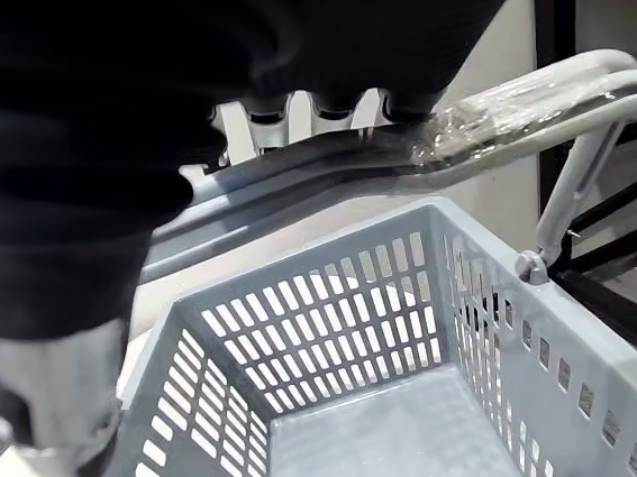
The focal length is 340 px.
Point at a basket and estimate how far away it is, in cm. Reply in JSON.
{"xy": [385, 361], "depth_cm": 36.0}
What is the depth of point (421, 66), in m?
0.068
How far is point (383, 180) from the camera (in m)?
0.088
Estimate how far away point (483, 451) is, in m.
0.293
